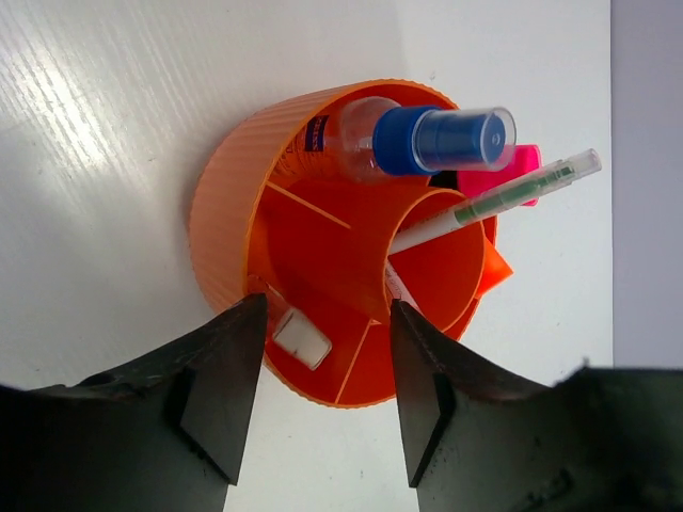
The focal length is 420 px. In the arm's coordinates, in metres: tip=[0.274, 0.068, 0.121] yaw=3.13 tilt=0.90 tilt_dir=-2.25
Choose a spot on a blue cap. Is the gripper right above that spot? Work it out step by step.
Blue cap: pixel (392, 138)
Where the gripper would land: (256, 276)
Offset right in the picture ≈ 0.015 m
Offset up in the picture ≈ 0.057 m
Picture right, in the arm's axes = (cos(yaw), sin(yaw)) = (cos(3.13), sin(3.13)) = (-1.000, 0.012)
Picture up, in the arm's axes = (-sin(yaw), cos(yaw)) = (-0.012, -1.000)
Move = offset right · picture right + offset up · picture up = 0.015 · (-1.000, 0.012) + 0.057 · (-0.012, -1.000) = (-0.016, -0.057) m
Goal = tip + move = (0.274, 0.068) + (-0.016, -0.057) = (0.258, 0.011) m
Length of the move = √((-0.016)² + (-0.057)²) = 0.059 m
Lined up (within 0.02 m)? 0.059 ≥ 0.02, so no
